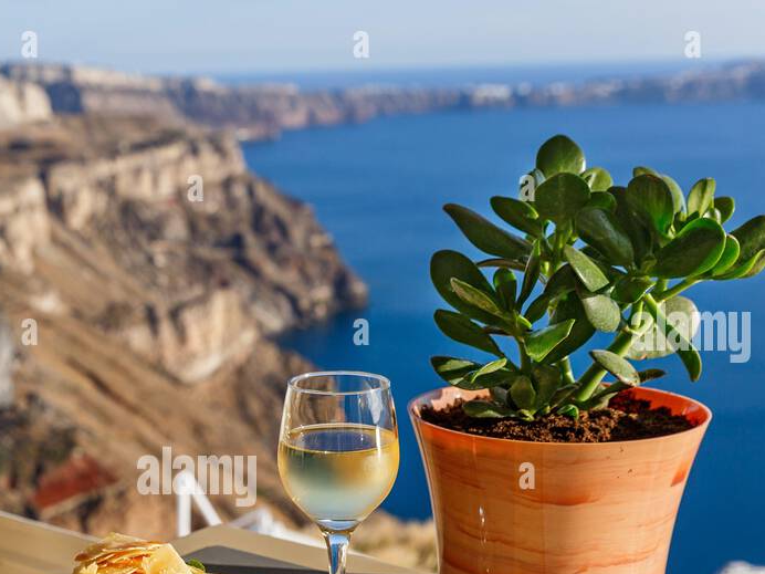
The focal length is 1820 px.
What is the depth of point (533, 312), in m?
1.155
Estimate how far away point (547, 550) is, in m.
1.172
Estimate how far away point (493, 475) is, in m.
1.167
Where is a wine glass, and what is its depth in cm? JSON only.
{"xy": [341, 475], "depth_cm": 112.0}
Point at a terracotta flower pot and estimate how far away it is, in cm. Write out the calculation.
Pixel: (554, 530)
Edges: (439, 539), (674, 521)
Apparent size = sqrt((674 - 439)^2 + (539 - 521)^2) = 236 px
True size ≈ 15.3 cm
Distance = focal length * true size / apparent size = 1820 * 15.3 / 236 = 118.0 cm
